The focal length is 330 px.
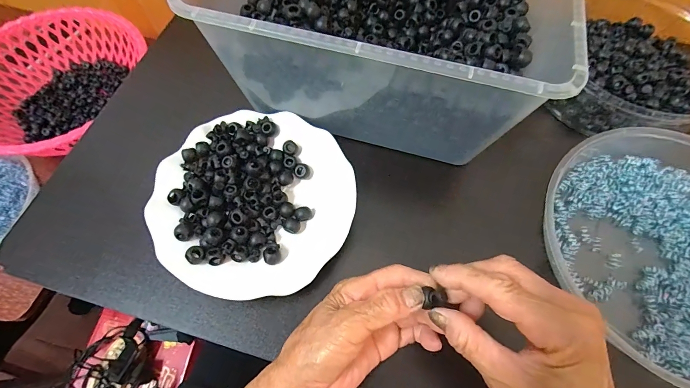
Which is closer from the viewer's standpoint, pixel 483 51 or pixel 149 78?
pixel 483 51

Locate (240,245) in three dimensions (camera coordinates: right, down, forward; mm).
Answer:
(-91, 45, 286)

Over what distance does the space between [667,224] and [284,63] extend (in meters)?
0.381

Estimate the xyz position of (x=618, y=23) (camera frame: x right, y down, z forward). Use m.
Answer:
(0.351, -0.219, 0.421)

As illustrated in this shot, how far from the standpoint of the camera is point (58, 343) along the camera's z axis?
3.128ft

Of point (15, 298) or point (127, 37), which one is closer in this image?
point (15, 298)

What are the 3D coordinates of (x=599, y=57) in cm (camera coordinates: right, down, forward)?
(29.1, -15.7, 37.4)

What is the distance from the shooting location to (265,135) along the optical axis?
33.3cm

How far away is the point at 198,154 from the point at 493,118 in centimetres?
26.6

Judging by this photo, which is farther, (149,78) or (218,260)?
(149,78)

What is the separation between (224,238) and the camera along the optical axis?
0.281 metres

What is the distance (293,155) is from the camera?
331mm

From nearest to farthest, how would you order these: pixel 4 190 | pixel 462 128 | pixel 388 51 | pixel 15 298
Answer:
1. pixel 388 51
2. pixel 462 128
3. pixel 15 298
4. pixel 4 190

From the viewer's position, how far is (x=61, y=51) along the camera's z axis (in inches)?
25.29

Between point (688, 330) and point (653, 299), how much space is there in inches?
1.15

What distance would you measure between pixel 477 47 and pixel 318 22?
0.459 feet

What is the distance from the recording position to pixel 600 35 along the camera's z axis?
0.413m

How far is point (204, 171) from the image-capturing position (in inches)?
12.30

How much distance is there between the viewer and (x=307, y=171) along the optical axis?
0.325 metres

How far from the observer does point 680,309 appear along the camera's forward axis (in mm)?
278

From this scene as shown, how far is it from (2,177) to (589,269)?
84.8 centimetres

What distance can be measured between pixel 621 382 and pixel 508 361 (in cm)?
68.0

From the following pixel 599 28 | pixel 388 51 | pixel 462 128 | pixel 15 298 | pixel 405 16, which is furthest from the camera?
pixel 15 298
